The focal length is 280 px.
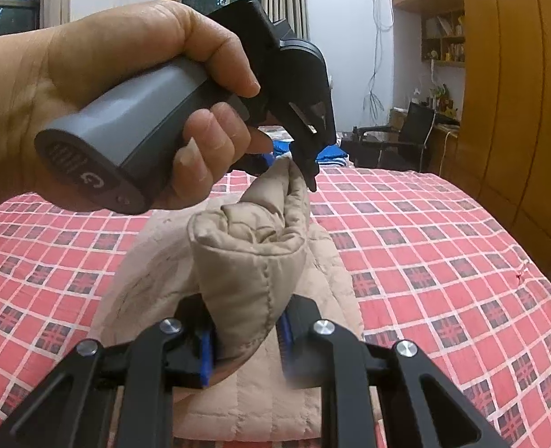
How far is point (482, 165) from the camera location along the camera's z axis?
1.333 metres

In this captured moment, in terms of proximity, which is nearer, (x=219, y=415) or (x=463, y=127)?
(x=219, y=415)

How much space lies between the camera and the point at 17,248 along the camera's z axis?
0.316 metres

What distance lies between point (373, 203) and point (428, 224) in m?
0.113

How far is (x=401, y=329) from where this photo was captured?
9.62 inches

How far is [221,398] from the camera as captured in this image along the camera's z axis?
0.168 meters

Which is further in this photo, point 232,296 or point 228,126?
point 228,126

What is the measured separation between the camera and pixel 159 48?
0.079 m

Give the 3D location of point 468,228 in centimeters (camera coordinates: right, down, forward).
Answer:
(35.9, 1.3, 42.0)

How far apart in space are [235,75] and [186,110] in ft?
0.107

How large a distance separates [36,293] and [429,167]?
2325 mm

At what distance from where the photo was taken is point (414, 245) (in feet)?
1.243

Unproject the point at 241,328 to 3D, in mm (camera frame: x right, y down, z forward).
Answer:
(-10, 33, 82)

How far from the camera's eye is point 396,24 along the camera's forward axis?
7.011 feet

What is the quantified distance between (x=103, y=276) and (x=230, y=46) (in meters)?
0.309

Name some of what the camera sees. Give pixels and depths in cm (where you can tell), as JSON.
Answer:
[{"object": "bed cover", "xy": [447, 273], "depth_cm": 31.6}, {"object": "jacket", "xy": [290, 403]}, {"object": "black chair", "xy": [411, 135], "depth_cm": 199.7}]

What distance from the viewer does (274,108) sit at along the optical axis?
0.557ft

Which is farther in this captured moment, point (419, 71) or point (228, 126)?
point (419, 71)
